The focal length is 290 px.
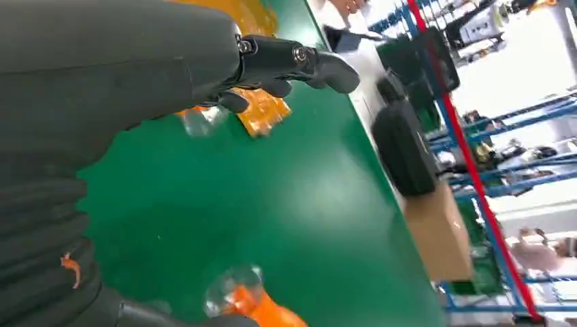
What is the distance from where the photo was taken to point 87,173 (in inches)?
9.33

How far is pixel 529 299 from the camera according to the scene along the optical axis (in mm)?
2879

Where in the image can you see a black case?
(405, 150)

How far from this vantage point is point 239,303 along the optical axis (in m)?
0.287

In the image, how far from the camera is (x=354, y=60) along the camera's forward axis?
977 mm

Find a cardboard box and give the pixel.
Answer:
[439,235]
